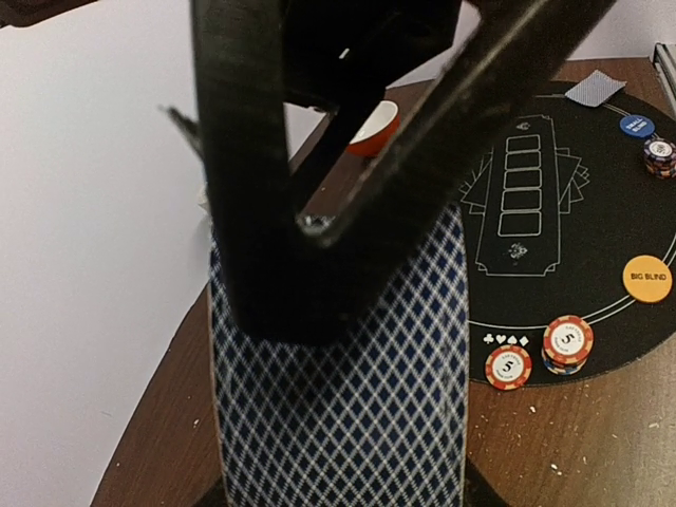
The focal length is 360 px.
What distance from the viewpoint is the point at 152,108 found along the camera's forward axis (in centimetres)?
50.2

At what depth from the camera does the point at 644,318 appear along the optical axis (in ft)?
0.728

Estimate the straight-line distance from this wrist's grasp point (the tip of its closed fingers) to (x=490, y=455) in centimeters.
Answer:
20.3

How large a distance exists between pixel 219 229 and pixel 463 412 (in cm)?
5.5

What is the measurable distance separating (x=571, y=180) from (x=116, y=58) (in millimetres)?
688

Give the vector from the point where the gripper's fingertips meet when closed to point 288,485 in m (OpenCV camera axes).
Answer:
(-0.013, -0.008, -0.032)

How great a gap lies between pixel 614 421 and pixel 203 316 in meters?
0.562

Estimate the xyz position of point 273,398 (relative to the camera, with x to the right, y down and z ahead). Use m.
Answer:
(-0.014, 0.026, 0.064)

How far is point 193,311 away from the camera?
570 mm

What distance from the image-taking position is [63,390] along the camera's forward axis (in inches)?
16.21

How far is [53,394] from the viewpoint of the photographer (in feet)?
1.301

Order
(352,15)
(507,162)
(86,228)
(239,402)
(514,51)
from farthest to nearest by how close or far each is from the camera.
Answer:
(86,228) > (507,162) > (352,15) > (239,402) > (514,51)

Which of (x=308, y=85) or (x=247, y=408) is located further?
(x=308, y=85)

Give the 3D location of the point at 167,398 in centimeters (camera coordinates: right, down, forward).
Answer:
(-27.6, 20.5, 46.7)

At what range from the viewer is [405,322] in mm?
68

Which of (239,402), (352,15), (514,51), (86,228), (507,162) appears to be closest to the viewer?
(514,51)

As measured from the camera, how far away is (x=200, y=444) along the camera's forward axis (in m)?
0.383

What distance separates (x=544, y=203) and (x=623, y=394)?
8.53 inches

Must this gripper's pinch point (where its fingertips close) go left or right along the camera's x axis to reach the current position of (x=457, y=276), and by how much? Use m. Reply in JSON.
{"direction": "right", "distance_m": 0.022}

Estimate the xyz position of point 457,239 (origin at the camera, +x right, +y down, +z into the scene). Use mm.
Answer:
(23, -5, 74)

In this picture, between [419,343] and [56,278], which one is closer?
[419,343]

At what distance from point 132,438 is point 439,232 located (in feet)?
1.977

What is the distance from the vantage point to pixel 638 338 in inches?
8.53

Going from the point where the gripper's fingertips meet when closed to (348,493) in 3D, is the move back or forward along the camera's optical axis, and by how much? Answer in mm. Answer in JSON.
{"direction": "back", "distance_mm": 33}

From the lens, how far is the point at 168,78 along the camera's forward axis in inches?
20.17

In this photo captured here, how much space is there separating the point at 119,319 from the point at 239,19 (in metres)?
0.593

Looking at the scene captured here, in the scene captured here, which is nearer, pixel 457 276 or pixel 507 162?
pixel 457 276
